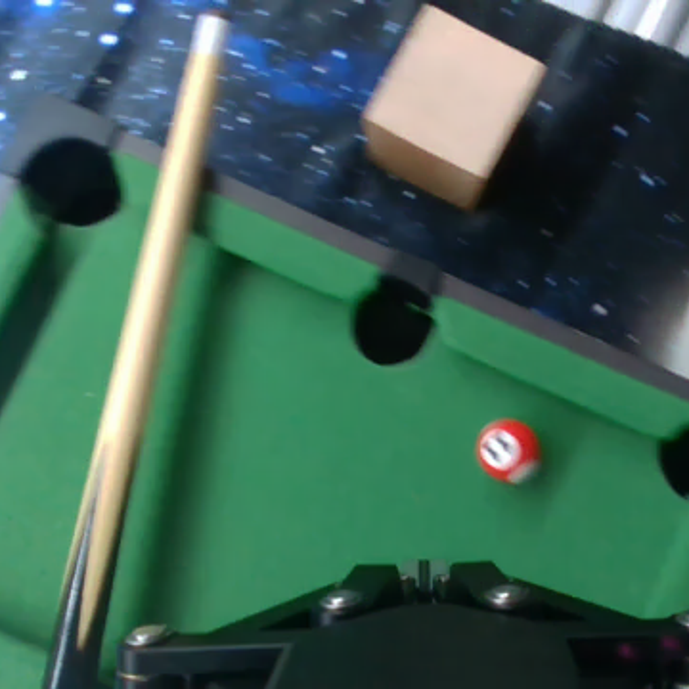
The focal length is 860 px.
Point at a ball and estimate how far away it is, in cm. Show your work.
Pixel: (508, 450)
Opposite edges: (508, 420), (508, 483)
Apparent size = 483 - 420 = 63 px
Actual size ≈ 2.5 cm
Distance = focal length × actual size / apparent size = 860 × 2.5 / 63 = 34.1 cm
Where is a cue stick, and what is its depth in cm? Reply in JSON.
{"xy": [134, 370], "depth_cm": 33.1}
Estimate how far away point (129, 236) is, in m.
0.361
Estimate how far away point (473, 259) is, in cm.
42.4
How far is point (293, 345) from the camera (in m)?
0.361
